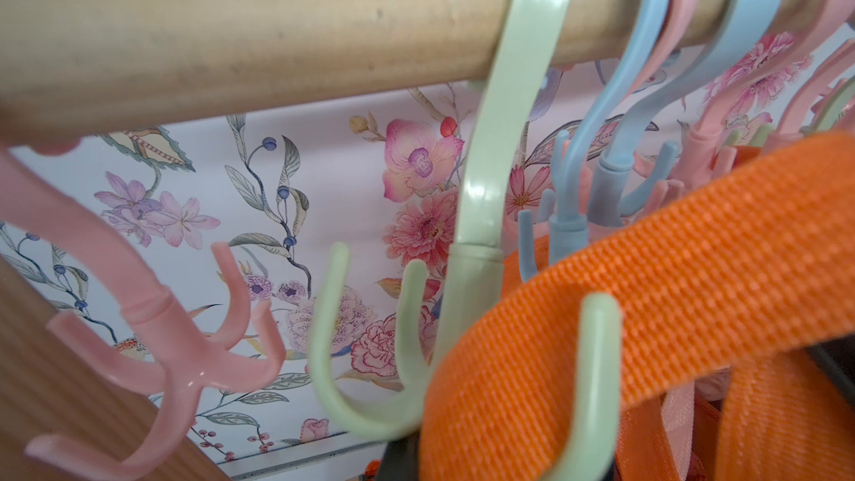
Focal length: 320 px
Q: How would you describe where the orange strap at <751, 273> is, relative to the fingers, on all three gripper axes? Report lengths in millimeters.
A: Right: 50 millimeters, up: 60 millimeters and back: 21 millimeters
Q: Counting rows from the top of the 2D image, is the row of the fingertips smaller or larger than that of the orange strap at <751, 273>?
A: Larger
